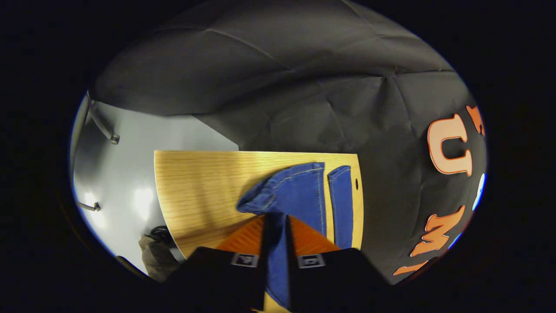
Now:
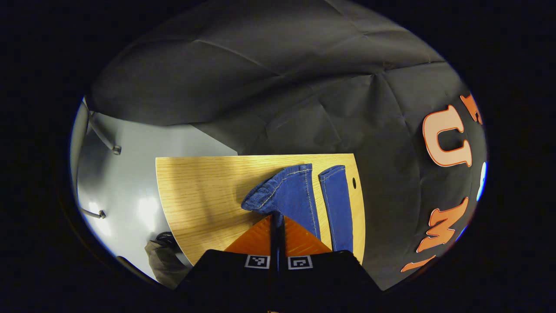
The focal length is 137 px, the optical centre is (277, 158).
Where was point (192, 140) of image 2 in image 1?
[192, 131]
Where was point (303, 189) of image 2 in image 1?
[315, 188]
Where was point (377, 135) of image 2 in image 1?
[382, 138]
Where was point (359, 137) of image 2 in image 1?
[363, 138]
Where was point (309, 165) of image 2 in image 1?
[322, 164]
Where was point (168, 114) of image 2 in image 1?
[170, 103]
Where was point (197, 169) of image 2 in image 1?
[204, 165]
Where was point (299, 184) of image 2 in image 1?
[311, 183]
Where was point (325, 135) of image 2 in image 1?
[330, 134]
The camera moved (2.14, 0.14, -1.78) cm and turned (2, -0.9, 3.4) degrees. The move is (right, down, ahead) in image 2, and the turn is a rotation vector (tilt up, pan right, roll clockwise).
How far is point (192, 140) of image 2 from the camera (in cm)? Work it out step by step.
Match in image 1: (192, 131)
Lens distortion: too large to triangulate
Estimated depth ≈ 77.4 cm
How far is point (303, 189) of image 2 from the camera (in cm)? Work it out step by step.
Match in image 1: (315, 188)
Lens distortion: too large to triangulate
Estimated depth ≈ 22.8 cm
